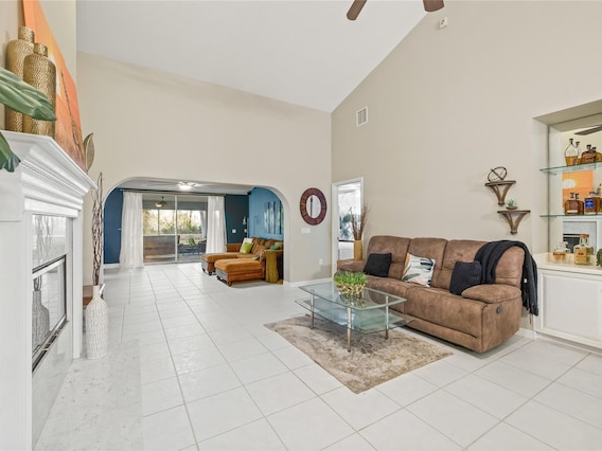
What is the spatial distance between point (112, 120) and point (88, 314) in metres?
2.88

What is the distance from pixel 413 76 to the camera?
4489 mm

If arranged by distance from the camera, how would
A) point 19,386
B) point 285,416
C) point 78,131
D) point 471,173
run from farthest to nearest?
point 471,173, point 78,131, point 285,416, point 19,386

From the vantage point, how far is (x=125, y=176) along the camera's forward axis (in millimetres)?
4396

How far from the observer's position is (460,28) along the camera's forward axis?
3.84 meters

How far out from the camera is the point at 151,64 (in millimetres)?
4503

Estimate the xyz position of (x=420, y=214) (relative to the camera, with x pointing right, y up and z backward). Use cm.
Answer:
(182, 17, -442)

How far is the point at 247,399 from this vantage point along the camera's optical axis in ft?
7.02

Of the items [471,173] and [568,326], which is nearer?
[568,326]

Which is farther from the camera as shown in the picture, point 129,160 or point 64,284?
point 129,160

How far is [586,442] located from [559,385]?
67cm

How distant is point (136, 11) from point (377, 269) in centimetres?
452

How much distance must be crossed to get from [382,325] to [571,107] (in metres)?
2.92

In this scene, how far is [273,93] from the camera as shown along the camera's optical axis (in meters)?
5.48

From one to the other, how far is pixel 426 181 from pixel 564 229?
1.70m

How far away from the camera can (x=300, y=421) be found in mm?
1891

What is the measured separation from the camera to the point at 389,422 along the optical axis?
6.08ft

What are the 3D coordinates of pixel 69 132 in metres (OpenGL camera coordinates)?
(-1.91, 0.77, -2.51)

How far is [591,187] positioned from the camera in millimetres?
3015

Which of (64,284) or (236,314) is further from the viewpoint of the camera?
(236,314)

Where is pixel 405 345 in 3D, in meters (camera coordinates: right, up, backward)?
(1.07, -1.23, -2.98)

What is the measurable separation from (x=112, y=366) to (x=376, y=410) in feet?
7.41

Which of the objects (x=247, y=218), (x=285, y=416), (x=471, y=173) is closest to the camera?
(x=285, y=416)
